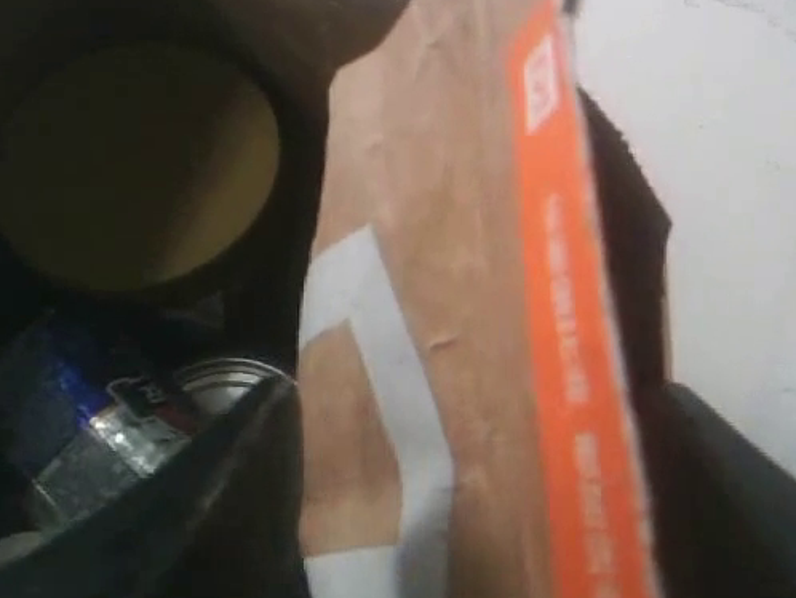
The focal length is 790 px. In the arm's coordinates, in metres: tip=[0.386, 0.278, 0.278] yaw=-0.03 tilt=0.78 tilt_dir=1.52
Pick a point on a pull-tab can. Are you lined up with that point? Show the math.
Pull-tab can: pixel (226, 384)
Spot straight below the gripper: (441, 537)
Gap right in the picture ≈ -0.076 m
Gap up in the picture ≈ 0.042 m
Picture right, in the arm's axes = (cos(yaw), sin(yaw)) = (cos(-0.03), sin(-0.03)) = (1.000, -0.030)
Picture up, in the arm's axes = (-sin(yaw), cos(yaw)) = (0.030, 1.000)
Move = gap right × picture right + gap up × picture up = -0.076 × (1.000, -0.030) + 0.042 × (0.030, 1.000) = (-0.075, 0.044) m
Target = tip + move = (0.386, 0.278) + (-0.075, 0.044) = (0.311, 0.322) m
Distance to move = √((-0.075)² + 0.044²) = 0.087 m
Lined up (within 0.02 m)? 0.087 ≥ 0.02, so no
